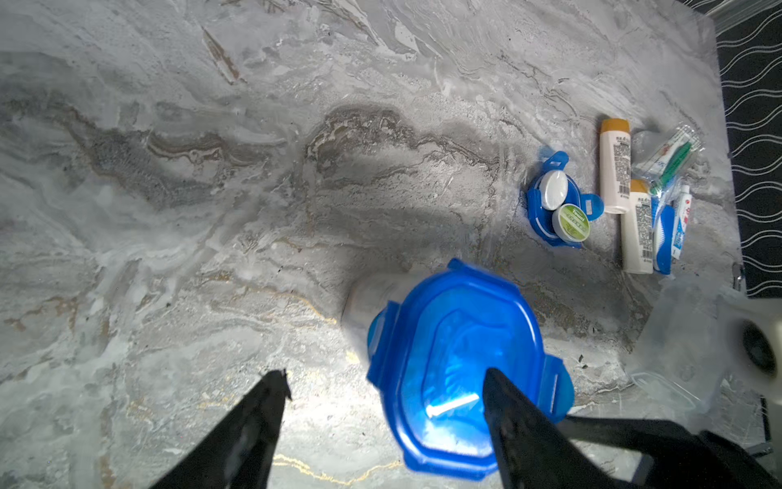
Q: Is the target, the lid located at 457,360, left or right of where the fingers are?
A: From what I can see, right.
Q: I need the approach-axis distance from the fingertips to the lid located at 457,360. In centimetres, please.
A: Around 2.1 cm to go.
